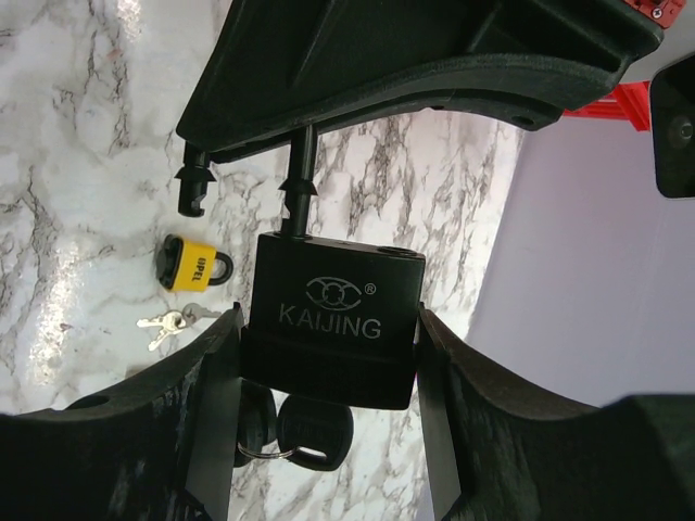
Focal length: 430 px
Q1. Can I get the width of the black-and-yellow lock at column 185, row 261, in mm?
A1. 43

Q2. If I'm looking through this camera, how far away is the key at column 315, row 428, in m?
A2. 0.145

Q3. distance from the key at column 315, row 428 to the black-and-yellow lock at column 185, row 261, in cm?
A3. 26.2

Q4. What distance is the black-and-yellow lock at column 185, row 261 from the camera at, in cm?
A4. 36.5

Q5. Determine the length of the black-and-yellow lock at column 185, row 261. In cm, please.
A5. 6.7

